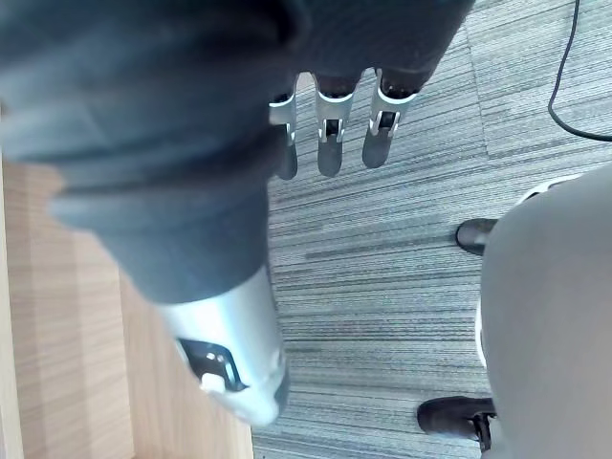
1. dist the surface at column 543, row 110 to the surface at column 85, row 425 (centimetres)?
Roughly 122.7 centimetres in a straight line.
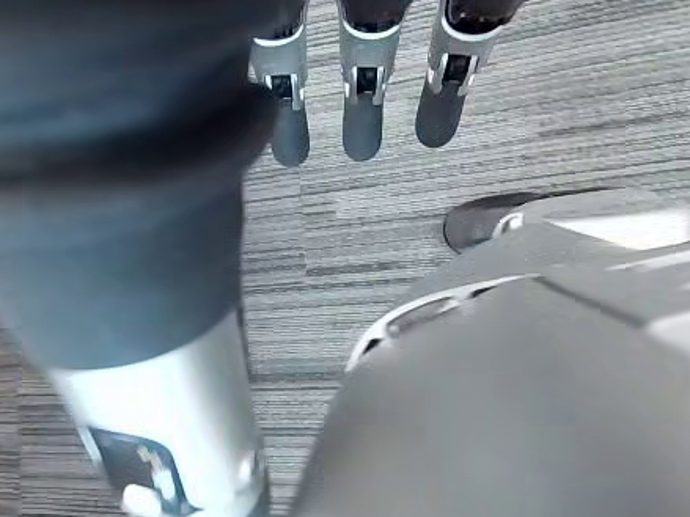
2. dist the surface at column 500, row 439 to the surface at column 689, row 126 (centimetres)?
Roughly 59.9 centimetres in a straight line.
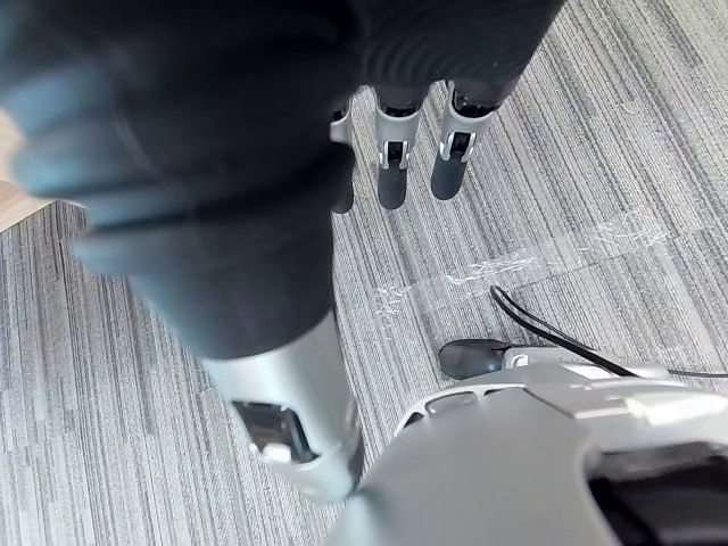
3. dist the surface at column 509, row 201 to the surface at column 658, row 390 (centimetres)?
Roughly 50.9 centimetres in a straight line.
